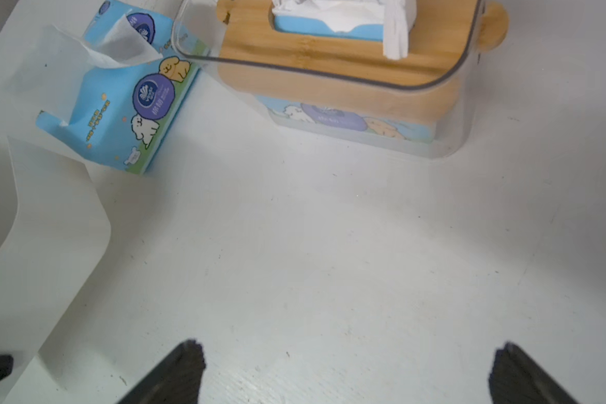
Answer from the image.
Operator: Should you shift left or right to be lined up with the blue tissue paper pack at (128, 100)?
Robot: left
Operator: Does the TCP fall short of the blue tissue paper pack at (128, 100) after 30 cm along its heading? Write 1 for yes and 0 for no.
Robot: 0
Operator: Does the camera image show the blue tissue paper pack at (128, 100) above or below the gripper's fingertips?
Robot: above
